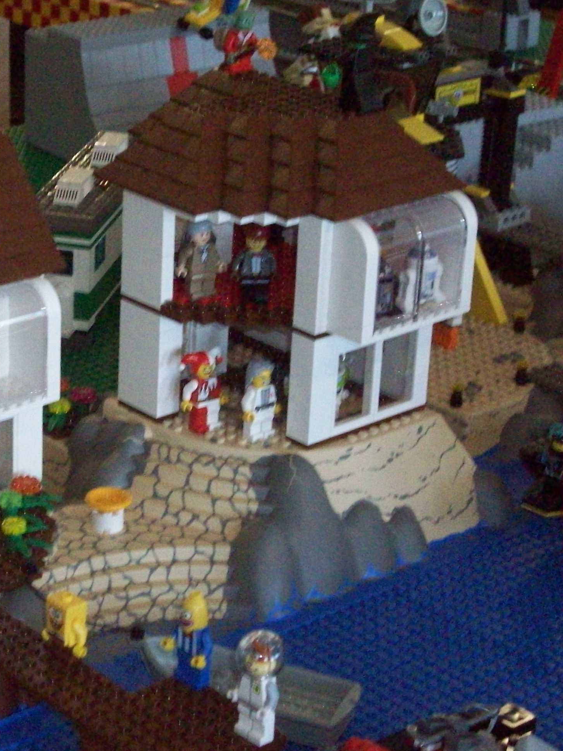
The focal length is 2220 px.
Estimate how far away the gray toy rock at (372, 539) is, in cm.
113.8
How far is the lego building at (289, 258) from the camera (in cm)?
115.4
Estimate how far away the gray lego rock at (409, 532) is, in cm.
115.4
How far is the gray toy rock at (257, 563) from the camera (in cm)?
109.5
